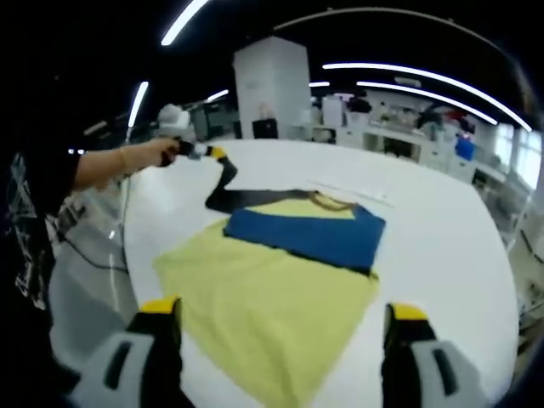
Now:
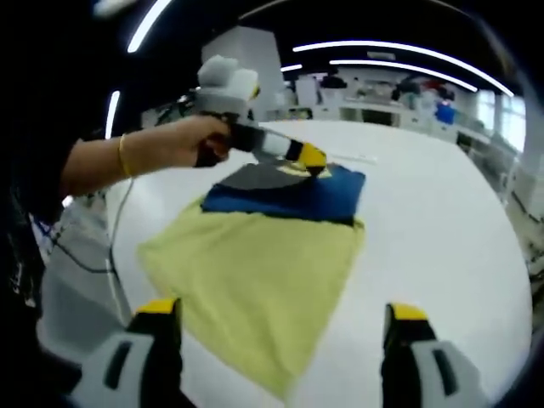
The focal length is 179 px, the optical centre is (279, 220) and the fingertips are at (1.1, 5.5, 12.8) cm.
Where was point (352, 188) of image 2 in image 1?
[372, 235]
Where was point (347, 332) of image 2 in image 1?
[355, 373]
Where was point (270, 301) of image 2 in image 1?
[286, 336]
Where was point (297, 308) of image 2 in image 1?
[310, 346]
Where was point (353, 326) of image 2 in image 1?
[358, 366]
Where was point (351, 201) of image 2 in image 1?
[370, 250]
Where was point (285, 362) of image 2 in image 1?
[293, 388]
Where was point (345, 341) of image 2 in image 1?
[352, 380]
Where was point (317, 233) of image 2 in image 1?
[335, 279]
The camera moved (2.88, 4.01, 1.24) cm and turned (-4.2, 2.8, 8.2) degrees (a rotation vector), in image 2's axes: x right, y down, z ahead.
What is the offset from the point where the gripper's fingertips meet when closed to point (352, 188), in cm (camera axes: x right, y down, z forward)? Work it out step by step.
Match in image 1: (372, 235)
Lens distortion: too large to triangulate
Depth by eye ≈ 31.1 cm
Right of the camera ≈ 13.6 cm
Down from the camera ≈ -6.0 cm
Offset = (right, down, depth) − fingertips = (13.6, -6.0, 31.1) − (1.1, 5.5, 12.8) = (12.5, -11.5, 18.3) cm
Is that point where the fingertips would close? no
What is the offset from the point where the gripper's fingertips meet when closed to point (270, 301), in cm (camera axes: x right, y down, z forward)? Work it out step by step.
Match in image 1: (286, 336)
Lens distortion: too large to triangulate
Depth by eye ≈ 18.1 cm
Right of the camera ≈ -1.0 cm
Down from the camera ≈ 8.9 cm
Offset = (right, down, depth) − fingertips = (-1.0, 8.9, 18.1) − (1.1, 5.5, 12.8) = (-2.1, 3.4, 5.3) cm
Is that point where the fingertips would close? no
